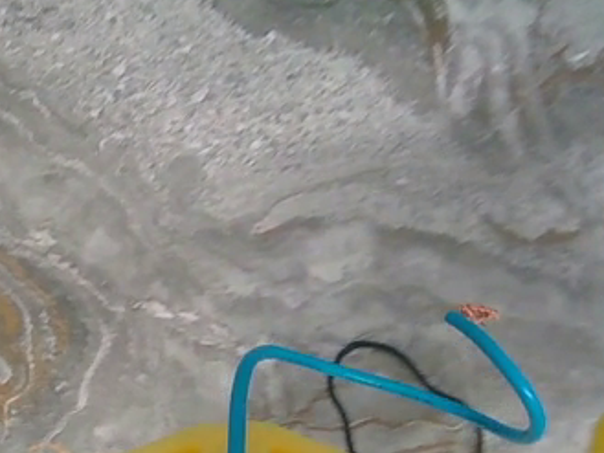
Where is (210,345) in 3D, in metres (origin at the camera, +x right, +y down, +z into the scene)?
(-0.024, 0.030, 0.185)

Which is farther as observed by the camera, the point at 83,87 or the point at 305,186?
the point at 305,186

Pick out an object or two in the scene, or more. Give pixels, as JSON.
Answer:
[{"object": "blue cable", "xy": [406, 387]}]

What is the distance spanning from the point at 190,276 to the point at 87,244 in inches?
1.09

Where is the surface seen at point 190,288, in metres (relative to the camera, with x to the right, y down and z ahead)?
(-0.029, 0.016, 0.184)

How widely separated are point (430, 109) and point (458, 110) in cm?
1.1

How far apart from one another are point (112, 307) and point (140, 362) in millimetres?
15

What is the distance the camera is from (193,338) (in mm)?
183

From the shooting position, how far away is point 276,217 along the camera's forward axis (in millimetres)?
199

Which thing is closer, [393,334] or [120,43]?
[120,43]

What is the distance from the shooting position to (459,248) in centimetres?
22.7

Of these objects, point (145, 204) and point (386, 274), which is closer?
point (145, 204)

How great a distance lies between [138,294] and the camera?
0.177 meters

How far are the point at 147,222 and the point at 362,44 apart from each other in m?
0.089

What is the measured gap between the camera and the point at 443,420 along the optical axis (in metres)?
0.216

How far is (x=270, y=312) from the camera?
194mm

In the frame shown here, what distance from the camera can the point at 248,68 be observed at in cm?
20.1

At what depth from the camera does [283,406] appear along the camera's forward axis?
19.3cm
